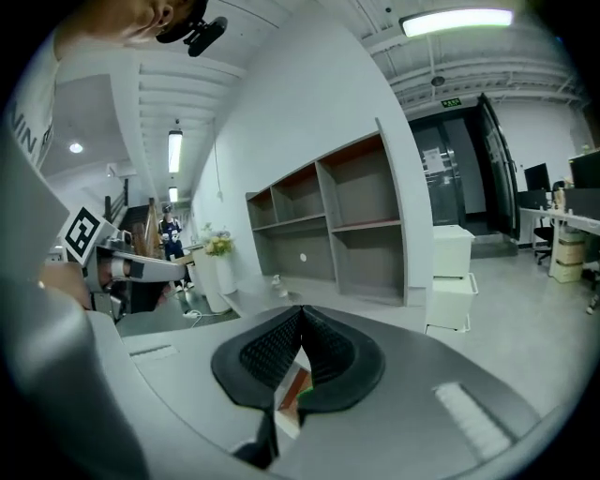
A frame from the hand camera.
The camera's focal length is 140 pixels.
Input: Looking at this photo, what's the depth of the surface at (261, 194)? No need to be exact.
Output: 82 centimetres.
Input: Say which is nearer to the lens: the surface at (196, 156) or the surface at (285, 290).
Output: The surface at (285, 290).
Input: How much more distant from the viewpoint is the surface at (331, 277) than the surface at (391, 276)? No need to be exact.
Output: 22 centimetres.
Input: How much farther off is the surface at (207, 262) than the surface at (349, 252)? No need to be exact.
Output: 60 centimetres.
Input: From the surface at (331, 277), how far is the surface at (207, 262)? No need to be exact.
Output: 117 centimetres.
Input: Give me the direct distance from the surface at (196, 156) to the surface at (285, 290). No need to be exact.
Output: 326 centimetres.
